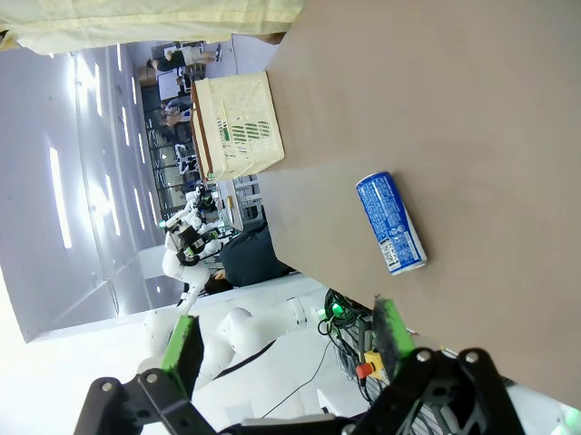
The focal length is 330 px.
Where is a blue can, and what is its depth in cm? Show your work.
Pixel: (394, 230)
Edges: (372, 175), (410, 269)
Apparent size = √((410 − 372)² + (269 − 175)²) = 101 px
True size ≈ 13.1 cm
Depth = focal length × true size ÷ apparent size = 330 × 13.1 ÷ 101 = 42.8 cm
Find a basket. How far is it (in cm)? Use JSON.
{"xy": [234, 127], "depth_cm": 81.2}
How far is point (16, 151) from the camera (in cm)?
192.9
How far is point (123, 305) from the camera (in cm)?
370.2
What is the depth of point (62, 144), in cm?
292.0
